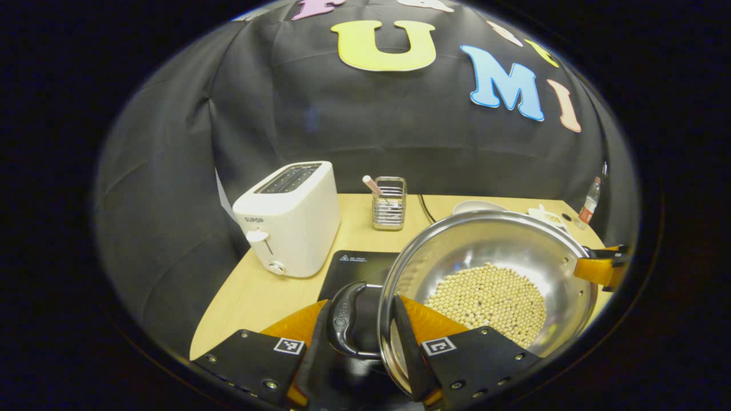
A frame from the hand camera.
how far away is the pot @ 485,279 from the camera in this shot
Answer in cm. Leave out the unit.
18.8
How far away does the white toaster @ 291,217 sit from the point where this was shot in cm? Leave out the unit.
24.3
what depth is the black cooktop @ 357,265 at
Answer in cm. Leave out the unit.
28.7
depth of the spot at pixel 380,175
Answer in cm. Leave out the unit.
61.1
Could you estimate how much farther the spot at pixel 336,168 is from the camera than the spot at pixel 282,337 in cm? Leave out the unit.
53.9
